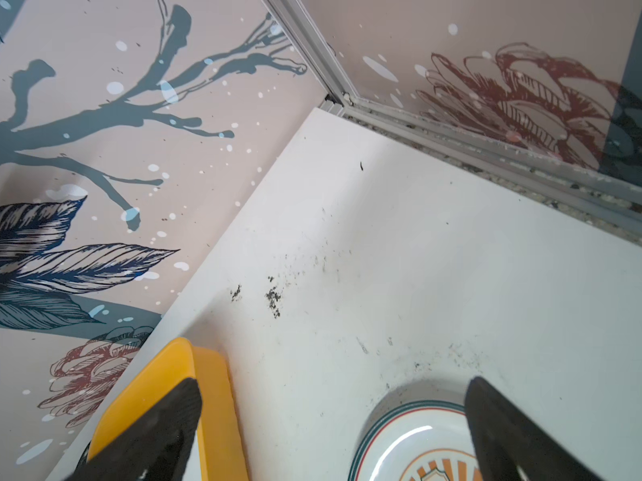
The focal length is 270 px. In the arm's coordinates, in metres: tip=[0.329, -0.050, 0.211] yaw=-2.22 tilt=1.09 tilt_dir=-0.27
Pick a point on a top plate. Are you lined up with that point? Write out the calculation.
Top plate: at (416, 445)
Where the gripper would land if lowered straight down: (463, 396)
Offset right in the image ~ -0.045 m
Offset up in the image ~ -0.037 m
Image right, in the arm's axes = (cos(yaw), sin(yaw)) = (cos(-2.22), sin(-2.22)) = (-0.605, -0.797)
Image up, in the arm's axes = (-sin(yaw), cos(yaw)) = (0.797, -0.605)
Move = offset right * image right + offset up * image up = -0.045 * (-0.605, -0.797) + (-0.037) * (0.797, -0.605) = (-0.002, 0.058) m
Goal = tip + move = (0.329, -0.050) + (-0.002, 0.058) = (0.327, 0.008) m
Distance to move = sqrt((-0.002)**2 + 0.058**2) = 0.058 m
Lined up (within 0.02 m)? 0.058 >= 0.02, so no
